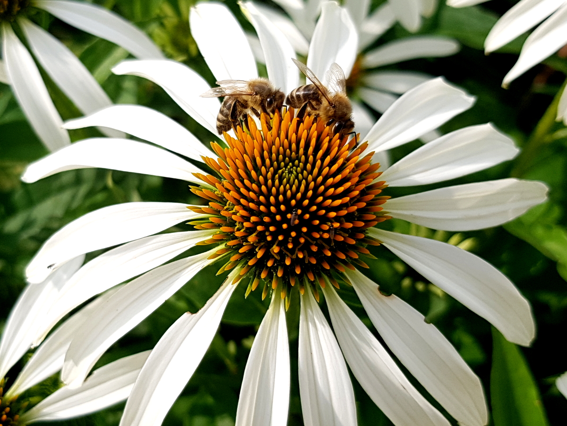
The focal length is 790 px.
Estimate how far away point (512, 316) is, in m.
0.118
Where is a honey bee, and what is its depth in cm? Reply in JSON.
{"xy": [244, 100], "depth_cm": 13.2}
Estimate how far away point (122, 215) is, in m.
0.126
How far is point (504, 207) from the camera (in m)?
0.123
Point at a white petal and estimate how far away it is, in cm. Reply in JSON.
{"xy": [113, 159], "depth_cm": 12.9}
